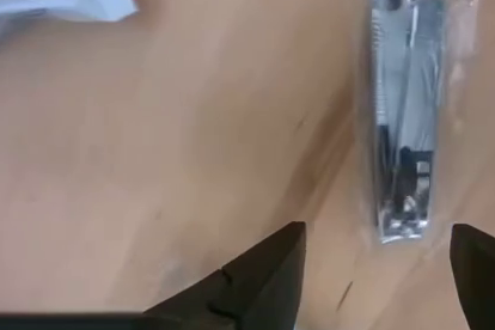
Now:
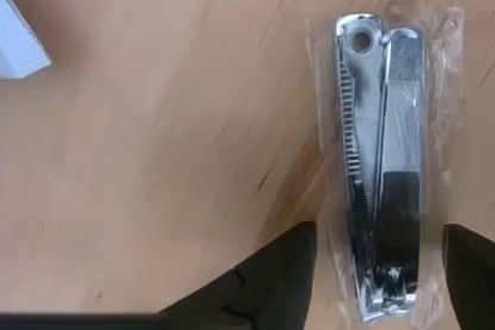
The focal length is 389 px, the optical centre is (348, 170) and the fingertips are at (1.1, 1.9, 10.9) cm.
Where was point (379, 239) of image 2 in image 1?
[397, 177]
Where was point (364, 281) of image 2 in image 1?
[384, 209]
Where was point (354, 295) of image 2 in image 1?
[375, 221]
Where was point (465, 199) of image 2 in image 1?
[472, 147]
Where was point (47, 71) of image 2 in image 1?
[132, 18]
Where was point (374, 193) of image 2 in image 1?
[396, 140]
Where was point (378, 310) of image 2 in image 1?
[395, 233]
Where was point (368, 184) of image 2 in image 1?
[391, 132]
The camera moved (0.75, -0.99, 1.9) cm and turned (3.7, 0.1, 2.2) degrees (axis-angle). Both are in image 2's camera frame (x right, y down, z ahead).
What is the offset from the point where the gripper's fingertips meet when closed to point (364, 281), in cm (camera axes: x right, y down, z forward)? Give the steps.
Same point in image 1: (384, 209)
Lens distortion: small
Corrected for the turn = (384, 209) rotated by (-3.7, -0.1, -2.2) degrees = (386, 233)
Shift in y = 233 - 281 = -48 px
Pixels from centre = 233 - 170 = 63 px
Depth = (focal length · move down - pixels from centre · move ahead) / shift = (389 · (-0.99) - 63 · 1.9) / (-48) = (-385.11 - 119.7) / (-48) = -504.81 / (-48) = 10.5 cm
Right of the camera = (x - centre x) · depth / focal length = (364 - 348) · 10.5 / 389 = 0.4 cm
Down from the camera = (y - centre y) · depth / focal length = (281 - 170) · 10.5 / 389 = 3.0 cm
From the fingertips = (right, down, depth) - fingertips = (0.4, 3.0, 10.5) - (1.1, 1.9, 10.9) = (-0.7, 1.1, -0.4) cm
Between the fingers? yes
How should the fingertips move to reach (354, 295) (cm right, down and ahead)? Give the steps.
Same point in image 1: (375, 221)
Lens distortion: small
Corrected for the turn = (375, 221) rotated by (-3.7, -0.1, -2.2) degrees = (377, 246)
Shift in y = 246 - 295 = -49 px
Pixels from centre = 246 - 170 = 76 px
Depth = (focal length · move down - pixels from centre · move ahead) / shift = (389 · (-0.99) - 76 · 1.9) / (-49) = (-385.11 - 144.4) / (-49) = -529.51 / (-49) = 10.8 cm
Right of the camera = (x - centre x) · depth / focal length = (354 - 348) · 10.8 / 389 = 0.2 cm
Down from the camera = (y - centre y) · depth / focal length = (295 - 170) · 10.8 / 389 = 3.5 cm
From the fingertips = (right, down, depth) - fingertips = (0.2, 3.5, 10.8) - (1.1, 1.9, 10.9) = (-0.9, 1.6, -0.1) cm
Between the fingers? maybe
